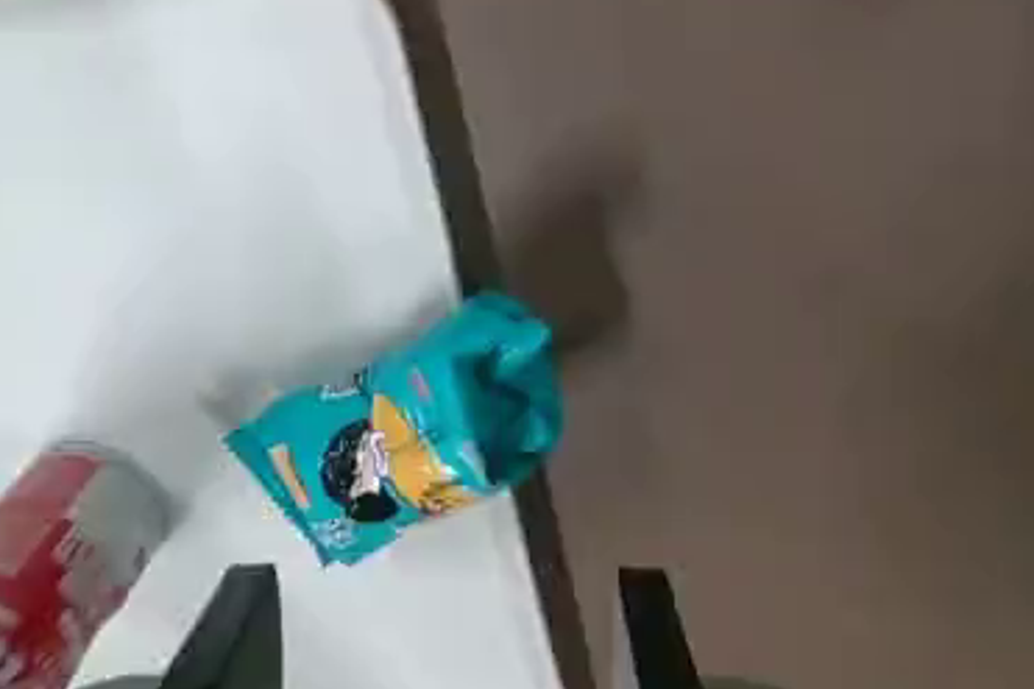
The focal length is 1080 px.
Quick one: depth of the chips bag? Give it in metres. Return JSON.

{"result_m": 0.29}

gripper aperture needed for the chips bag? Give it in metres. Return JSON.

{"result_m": 0.05}

